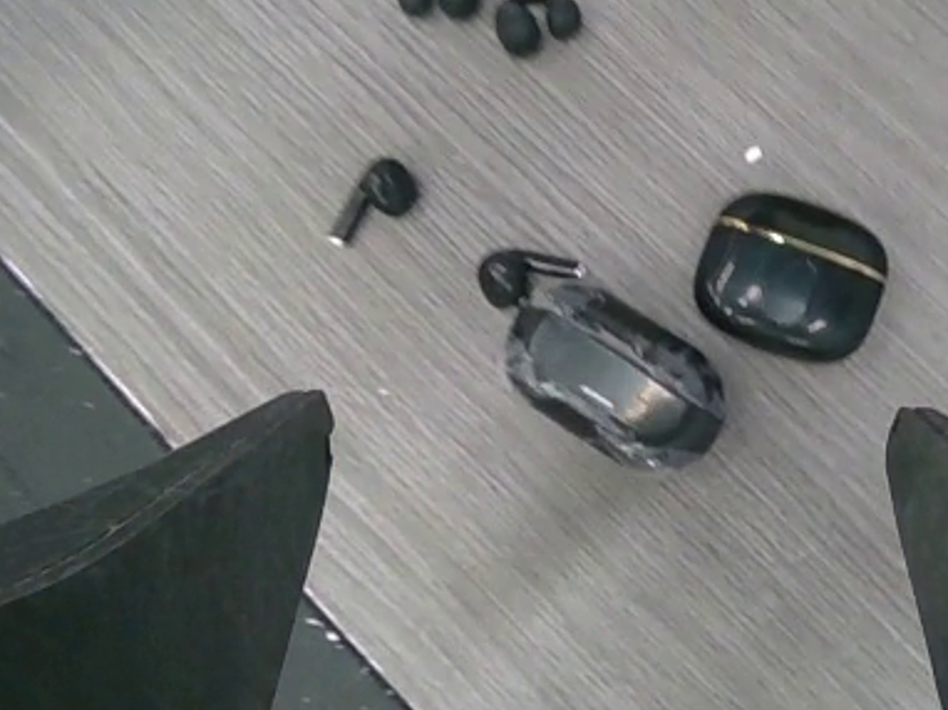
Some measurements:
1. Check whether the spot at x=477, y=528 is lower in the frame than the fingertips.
Yes.
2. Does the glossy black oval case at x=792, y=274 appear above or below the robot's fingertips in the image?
The glossy black oval case at x=792, y=274 appears above the robot's fingertips in the image.
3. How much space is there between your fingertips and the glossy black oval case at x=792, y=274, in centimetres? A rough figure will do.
Close to 14 centimetres.
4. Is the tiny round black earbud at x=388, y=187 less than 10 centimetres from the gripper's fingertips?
no
